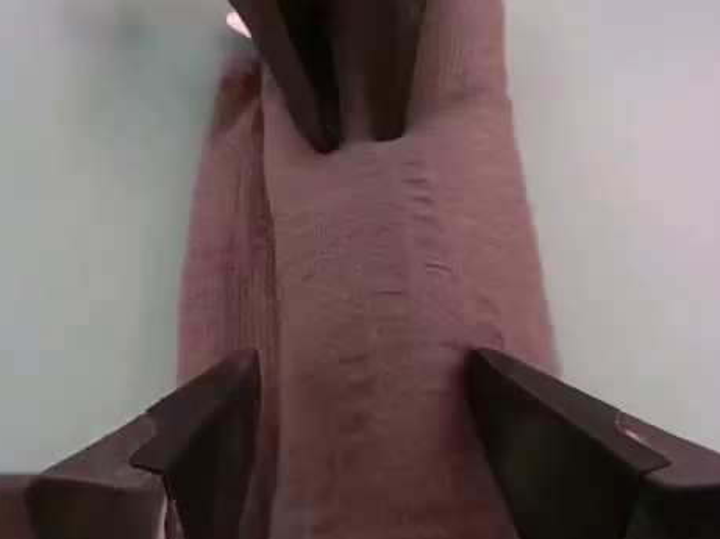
Q: Is the gap between the fingertips and the cloth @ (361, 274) smaller than 4 centimetres?
A: yep
